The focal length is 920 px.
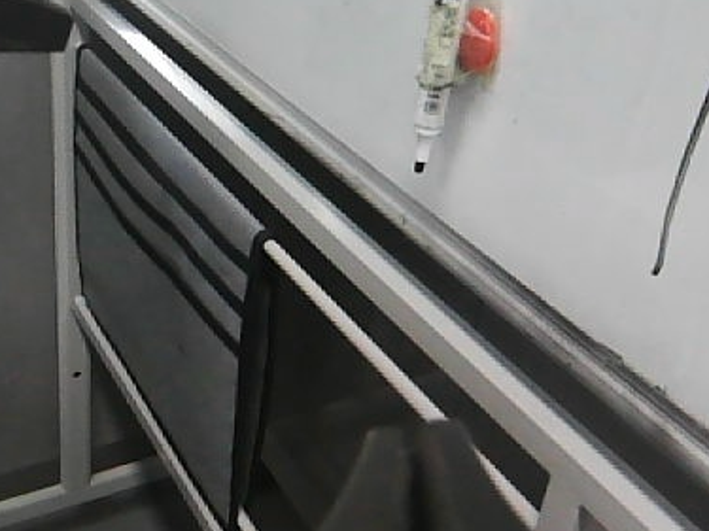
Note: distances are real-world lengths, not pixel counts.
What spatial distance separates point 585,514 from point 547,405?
0.165ft

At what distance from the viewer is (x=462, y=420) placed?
483 mm

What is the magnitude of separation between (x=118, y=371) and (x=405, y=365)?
564mm

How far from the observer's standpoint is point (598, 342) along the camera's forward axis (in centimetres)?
37.8

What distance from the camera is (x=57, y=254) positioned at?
112.4cm

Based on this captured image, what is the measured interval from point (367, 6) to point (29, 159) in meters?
0.675

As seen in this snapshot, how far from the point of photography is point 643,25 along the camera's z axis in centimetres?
32.9

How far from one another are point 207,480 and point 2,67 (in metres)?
0.483

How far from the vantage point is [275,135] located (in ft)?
2.034

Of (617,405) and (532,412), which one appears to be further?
(532,412)

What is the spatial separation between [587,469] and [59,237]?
0.842 m

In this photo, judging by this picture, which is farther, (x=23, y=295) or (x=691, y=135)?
(x=23, y=295)

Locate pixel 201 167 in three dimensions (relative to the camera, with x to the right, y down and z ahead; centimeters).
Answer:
(-11.8, -7.6, 72.5)

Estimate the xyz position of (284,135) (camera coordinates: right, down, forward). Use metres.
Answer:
(-0.045, -0.085, 0.605)

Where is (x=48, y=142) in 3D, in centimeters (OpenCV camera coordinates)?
(-33.6, -13.6, 105.1)

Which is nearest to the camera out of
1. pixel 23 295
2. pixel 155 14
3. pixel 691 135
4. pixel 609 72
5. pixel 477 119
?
pixel 691 135

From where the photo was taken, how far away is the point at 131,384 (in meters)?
0.982

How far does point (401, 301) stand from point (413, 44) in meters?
0.136

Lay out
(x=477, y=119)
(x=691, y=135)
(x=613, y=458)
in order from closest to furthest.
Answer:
(x=691, y=135) → (x=613, y=458) → (x=477, y=119)

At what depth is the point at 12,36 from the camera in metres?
0.472

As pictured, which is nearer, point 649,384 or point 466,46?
point 649,384

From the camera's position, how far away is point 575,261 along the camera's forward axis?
0.381 m

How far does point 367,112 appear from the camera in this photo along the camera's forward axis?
502mm
